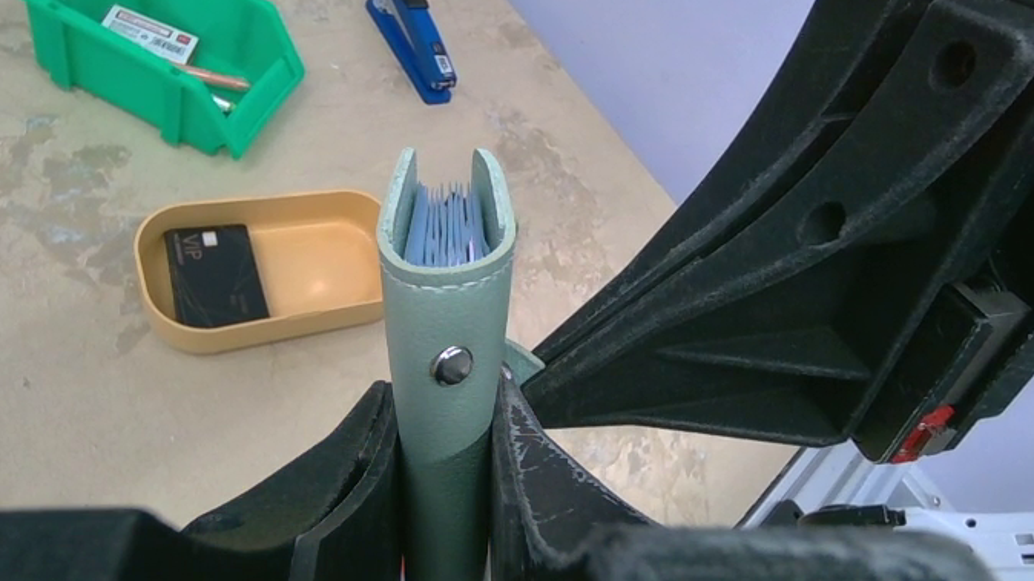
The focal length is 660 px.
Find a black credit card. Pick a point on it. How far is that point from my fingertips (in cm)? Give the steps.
Where the fingertips would meet: at (450, 395), depth ≈ 14.8 cm
Black credit card: at (210, 253), depth ≈ 46.3 cm
Forward = object depth - fingertip depth = 46.3 - 14.8 = 31.5 cm
Right of the fingertips ≈ -18.6 cm
Down from the fingertips ≈ -4.6 cm
Total distance = √(forward² + right² + down²) = √(31.5² + (-18.6)² + (-4.6)²) = 36.9 cm
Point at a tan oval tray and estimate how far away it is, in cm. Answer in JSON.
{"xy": [310, 227], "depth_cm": 52.9}
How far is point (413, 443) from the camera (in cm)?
10.5
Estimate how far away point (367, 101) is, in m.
0.635
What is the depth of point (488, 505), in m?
0.118
